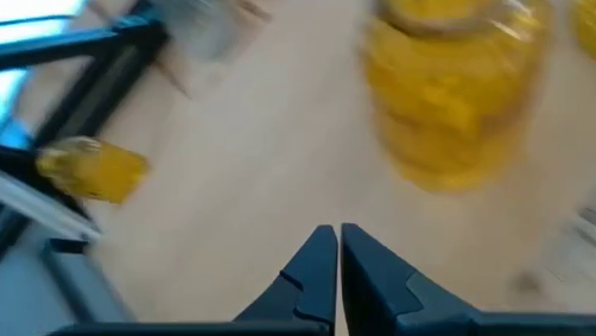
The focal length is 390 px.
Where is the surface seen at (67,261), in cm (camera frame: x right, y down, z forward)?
(-13.8, 5.6, 22.9)

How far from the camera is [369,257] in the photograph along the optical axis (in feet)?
0.268

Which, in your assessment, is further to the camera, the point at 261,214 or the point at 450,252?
the point at 261,214

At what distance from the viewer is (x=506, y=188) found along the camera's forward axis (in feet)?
0.582

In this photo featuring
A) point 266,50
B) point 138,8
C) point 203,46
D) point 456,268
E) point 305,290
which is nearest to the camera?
point 305,290

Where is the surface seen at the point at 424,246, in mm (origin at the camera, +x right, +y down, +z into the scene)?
(61, 38, 185)

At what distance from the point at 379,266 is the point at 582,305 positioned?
283 millimetres

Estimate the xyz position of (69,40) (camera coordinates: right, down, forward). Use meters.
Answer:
(-0.236, -0.131, 0.399)

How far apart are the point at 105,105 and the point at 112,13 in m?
0.146

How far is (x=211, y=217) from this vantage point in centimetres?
23.0

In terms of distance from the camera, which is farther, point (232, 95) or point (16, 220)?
point (16, 220)

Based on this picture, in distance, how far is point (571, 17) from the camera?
0.596 ft

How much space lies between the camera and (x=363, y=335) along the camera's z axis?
0.076m

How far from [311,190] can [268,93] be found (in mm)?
67

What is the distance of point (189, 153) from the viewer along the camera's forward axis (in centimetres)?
24.6

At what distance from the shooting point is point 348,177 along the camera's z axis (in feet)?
0.677

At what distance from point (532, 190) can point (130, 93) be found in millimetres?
456

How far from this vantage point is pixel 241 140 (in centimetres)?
23.4

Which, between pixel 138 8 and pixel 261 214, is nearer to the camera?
pixel 261 214

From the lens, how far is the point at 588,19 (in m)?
0.163

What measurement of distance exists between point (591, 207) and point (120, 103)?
49.8 cm

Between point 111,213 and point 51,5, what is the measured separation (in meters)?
0.365

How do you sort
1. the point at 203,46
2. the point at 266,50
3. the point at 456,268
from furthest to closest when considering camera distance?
the point at 203,46
the point at 266,50
the point at 456,268
